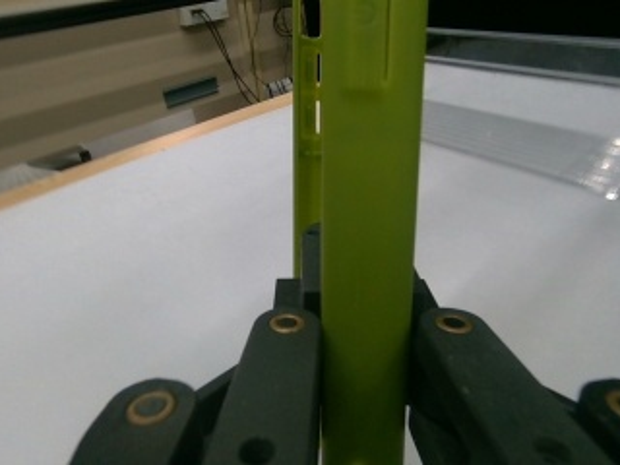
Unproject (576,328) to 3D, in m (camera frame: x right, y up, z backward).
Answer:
(0.119, -0.043, -0.189)

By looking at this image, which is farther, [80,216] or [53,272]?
[80,216]

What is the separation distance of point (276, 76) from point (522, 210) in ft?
5.17

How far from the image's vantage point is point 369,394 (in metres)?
0.08

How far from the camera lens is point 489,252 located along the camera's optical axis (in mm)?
238

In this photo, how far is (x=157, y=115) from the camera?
1.45 metres

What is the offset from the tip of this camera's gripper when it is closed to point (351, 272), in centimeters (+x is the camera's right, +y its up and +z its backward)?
(-0.1, 0.0, 4.2)

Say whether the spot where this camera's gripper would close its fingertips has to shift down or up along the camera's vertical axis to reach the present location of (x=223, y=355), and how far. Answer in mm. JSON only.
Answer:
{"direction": "down", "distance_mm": 50}

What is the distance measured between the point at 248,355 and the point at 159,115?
1.54 meters

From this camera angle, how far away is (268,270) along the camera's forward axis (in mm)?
243

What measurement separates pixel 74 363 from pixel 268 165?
0.714 feet

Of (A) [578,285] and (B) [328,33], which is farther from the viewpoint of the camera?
(A) [578,285]

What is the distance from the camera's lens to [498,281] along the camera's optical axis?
21.8cm

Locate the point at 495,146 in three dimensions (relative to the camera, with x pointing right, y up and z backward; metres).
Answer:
(0.153, 0.071, -0.349)

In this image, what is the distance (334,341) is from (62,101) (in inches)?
56.58

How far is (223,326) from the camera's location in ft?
0.68

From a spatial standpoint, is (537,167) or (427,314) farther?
(537,167)

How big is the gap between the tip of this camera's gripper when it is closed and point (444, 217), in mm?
178

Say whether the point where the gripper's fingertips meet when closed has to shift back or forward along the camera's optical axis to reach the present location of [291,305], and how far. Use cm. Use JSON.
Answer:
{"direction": "back", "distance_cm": 2.9}

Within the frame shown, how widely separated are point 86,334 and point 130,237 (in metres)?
0.09

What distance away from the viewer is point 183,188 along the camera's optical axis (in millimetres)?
338

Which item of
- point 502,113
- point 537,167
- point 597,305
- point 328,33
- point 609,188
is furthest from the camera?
point 502,113

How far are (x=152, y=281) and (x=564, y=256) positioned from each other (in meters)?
0.23

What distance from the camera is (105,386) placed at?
18.3cm

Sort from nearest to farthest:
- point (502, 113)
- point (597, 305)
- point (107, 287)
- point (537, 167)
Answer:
point (597, 305) < point (107, 287) < point (537, 167) < point (502, 113)

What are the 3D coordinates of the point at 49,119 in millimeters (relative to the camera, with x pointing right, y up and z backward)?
(-779, 339, -1229)

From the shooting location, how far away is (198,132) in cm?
47.0
